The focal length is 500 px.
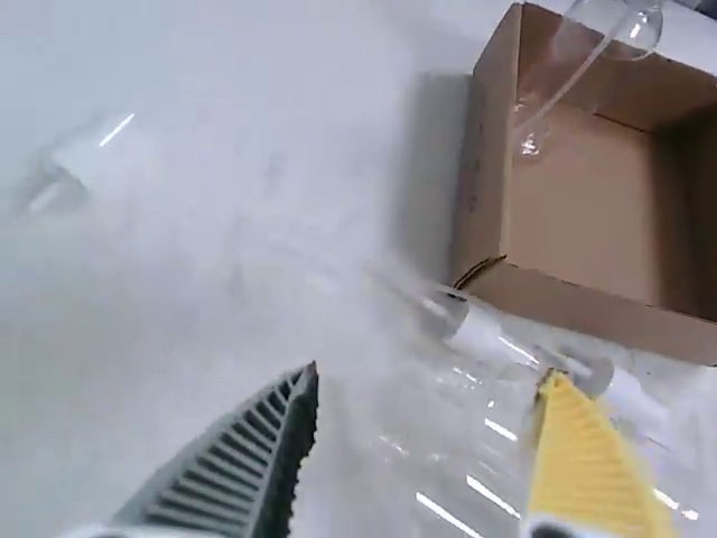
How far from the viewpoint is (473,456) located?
8.70 inches

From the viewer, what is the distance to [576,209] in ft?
0.908

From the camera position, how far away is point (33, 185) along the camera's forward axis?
21.9 cm

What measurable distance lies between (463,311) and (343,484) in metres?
0.095

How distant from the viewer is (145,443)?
195 millimetres

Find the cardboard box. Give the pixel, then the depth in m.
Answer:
(583, 224), 0.274 m

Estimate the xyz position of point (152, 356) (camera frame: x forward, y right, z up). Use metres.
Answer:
(0.207, -0.084, -0.035)

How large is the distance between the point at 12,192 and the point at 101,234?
41mm

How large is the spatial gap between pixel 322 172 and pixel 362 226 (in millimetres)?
35

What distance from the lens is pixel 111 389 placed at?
199mm

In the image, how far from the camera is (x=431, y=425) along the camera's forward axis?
0.222 metres

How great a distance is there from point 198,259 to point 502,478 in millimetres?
164

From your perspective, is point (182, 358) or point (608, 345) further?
point (608, 345)

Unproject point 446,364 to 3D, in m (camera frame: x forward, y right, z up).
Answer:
(0.232, 0.040, -0.044)

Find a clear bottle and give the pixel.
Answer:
(454, 450)

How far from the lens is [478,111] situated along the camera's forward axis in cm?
26.9

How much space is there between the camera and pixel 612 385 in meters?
0.244

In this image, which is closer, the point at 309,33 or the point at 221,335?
the point at 221,335

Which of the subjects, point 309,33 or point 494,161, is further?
point 309,33
